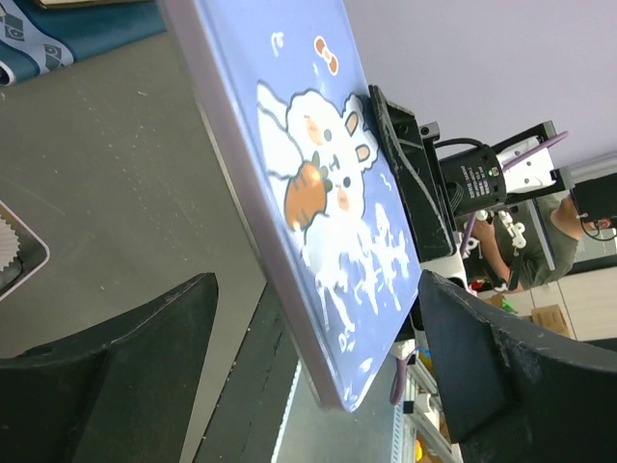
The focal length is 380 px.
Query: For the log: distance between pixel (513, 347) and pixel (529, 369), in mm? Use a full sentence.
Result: As the crow flies, pixel (513, 347) to pixel (529, 369) is 7 mm.
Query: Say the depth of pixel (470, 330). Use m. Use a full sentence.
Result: From the lens, pixel (470, 330) is about 0.098 m away.
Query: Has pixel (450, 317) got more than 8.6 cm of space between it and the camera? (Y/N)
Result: Y.
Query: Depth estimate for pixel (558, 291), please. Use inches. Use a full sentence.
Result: Pixel (558, 291) lies at roughly 140.3 in from the camera.
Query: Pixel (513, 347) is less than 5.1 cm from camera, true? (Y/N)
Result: N.
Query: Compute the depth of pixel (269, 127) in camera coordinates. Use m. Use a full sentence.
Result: From the lens, pixel (269, 127) is about 0.135 m away.
